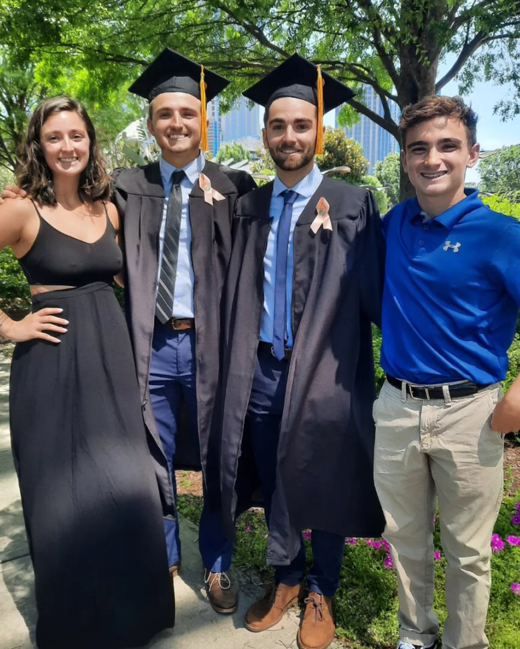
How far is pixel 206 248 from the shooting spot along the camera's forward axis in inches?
98.0

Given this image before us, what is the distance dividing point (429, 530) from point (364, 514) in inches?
12.4

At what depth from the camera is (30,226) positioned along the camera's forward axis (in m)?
2.29

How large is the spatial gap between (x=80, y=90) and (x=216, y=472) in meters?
6.18

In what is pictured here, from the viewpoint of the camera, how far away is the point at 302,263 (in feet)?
7.53

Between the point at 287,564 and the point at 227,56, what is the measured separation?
5.82 metres

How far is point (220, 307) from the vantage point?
2.51 m

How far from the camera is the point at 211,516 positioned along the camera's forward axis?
266 centimetres

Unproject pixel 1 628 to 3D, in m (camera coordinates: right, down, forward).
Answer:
(-1.14, 1.34, 2.45)

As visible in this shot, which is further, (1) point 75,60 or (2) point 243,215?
(1) point 75,60

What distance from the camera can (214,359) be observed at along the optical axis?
2484 millimetres

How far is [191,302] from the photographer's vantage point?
2496mm

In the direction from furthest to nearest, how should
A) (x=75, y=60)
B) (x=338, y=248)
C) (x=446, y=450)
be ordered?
(x=75, y=60) > (x=338, y=248) > (x=446, y=450)

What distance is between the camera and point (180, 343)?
2.51 metres

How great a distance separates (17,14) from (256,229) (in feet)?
13.4

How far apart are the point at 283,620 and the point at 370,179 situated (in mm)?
46757

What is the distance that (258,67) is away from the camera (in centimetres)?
645

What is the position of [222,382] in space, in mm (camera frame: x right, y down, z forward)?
(-169, 260, 2477)

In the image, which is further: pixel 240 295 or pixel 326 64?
pixel 326 64

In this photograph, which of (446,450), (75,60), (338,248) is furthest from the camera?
(75,60)

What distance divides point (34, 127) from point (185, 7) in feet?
13.1

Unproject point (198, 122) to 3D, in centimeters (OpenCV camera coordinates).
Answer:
(-29, -94, 259)
